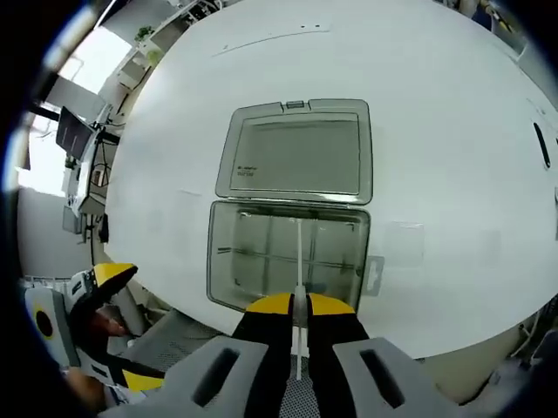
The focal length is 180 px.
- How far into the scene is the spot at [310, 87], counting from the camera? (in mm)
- That's 224 mm.
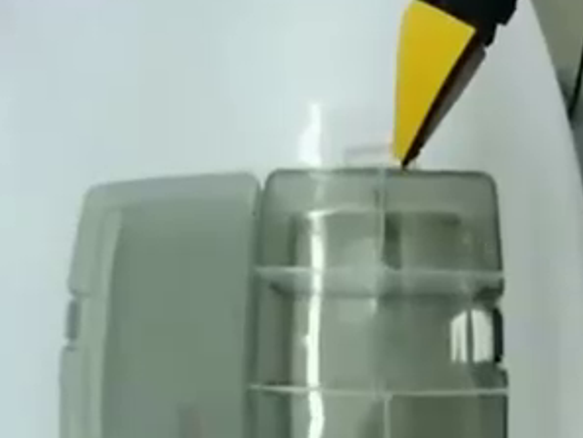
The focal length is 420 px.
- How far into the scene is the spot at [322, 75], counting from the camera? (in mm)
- That's 290 mm.
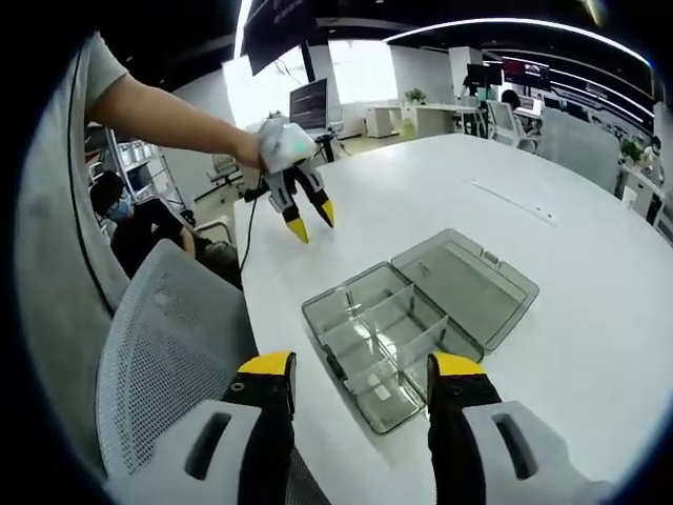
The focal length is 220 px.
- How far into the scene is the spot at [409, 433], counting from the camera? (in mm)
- That's 152 mm.
